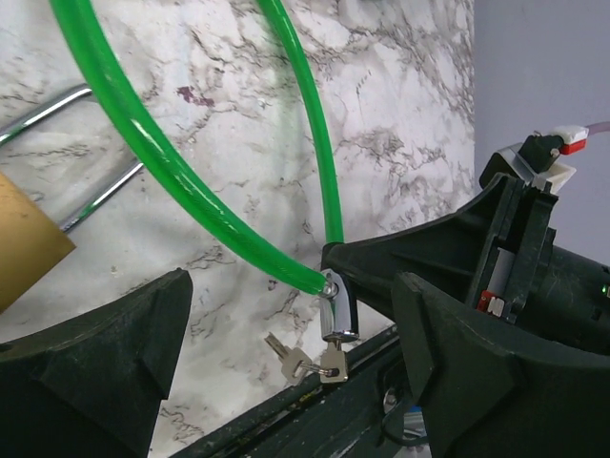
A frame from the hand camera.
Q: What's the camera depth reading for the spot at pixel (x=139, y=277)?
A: 0.197 m.
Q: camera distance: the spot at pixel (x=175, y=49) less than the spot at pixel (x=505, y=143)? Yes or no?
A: Yes.
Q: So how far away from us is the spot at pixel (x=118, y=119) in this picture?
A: 0.128 m.
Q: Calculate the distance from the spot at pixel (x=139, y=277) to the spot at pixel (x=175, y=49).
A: 0.129 m.
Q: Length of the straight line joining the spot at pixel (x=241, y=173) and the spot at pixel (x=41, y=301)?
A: 0.134 m.
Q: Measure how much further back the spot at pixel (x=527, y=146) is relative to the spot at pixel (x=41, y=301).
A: 0.093 m.
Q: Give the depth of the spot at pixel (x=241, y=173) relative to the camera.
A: 0.250 m.
